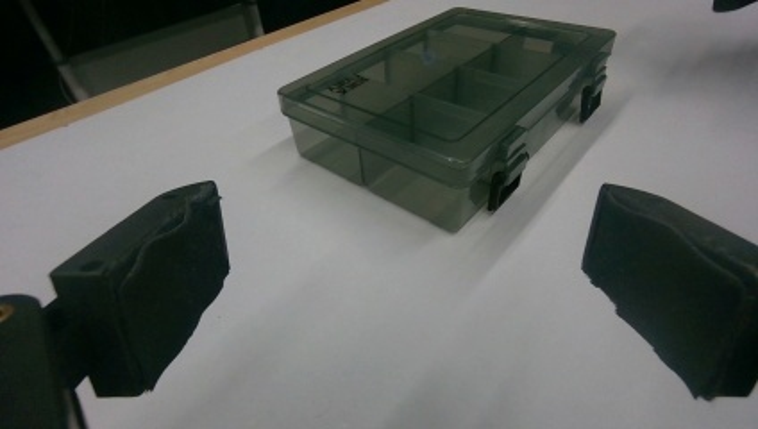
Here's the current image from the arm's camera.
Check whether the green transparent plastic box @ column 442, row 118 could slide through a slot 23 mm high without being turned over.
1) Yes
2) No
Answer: 2
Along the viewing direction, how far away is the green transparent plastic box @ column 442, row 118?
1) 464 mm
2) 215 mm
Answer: 2
